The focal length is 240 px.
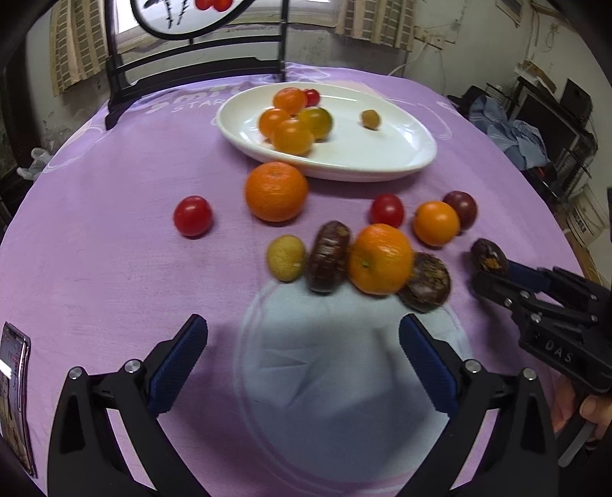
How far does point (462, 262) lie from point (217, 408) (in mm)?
211

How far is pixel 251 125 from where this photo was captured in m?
0.248

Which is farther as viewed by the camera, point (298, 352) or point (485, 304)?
point (485, 304)

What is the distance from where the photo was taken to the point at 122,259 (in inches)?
5.66

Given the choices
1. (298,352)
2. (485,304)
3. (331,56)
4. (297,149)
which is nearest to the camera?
(298,352)

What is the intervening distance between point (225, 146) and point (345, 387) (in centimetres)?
24.9

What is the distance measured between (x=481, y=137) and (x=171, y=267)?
1.838 ft

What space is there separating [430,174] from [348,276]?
0.190 meters

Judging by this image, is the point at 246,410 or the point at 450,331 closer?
the point at 246,410

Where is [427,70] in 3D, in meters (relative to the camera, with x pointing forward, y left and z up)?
(0.812, -0.649, 0.937)

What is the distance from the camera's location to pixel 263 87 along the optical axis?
0.277m

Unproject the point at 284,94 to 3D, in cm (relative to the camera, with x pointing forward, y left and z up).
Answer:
(25.0, 2.3, 20.0)

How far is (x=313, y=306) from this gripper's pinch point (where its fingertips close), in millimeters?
13

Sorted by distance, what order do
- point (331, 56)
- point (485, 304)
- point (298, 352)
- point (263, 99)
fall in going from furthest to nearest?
point (331, 56) → point (263, 99) → point (485, 304) → point (298, 352)

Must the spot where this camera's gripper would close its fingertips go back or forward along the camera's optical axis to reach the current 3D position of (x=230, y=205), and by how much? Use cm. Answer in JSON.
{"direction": "forward", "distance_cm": 5.0}

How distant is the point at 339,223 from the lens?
131mm

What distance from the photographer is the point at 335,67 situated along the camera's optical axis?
0.833 metres

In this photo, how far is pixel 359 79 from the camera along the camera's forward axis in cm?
40.2

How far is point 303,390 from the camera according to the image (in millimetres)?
112

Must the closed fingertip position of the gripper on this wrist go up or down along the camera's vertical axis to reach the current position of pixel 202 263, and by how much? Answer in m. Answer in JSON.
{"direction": "up", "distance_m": 0.027}

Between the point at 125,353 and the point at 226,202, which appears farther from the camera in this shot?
the point at 226,202

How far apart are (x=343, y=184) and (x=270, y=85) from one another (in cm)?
21.8

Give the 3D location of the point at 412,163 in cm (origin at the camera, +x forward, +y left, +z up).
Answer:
(21.9, -11.7, 9.5)

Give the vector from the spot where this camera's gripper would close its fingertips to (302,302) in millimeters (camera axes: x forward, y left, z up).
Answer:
(11, 0, 4)

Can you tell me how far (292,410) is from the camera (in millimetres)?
105

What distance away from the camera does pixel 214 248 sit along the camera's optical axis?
15.8cm

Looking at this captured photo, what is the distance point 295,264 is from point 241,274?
0.038m
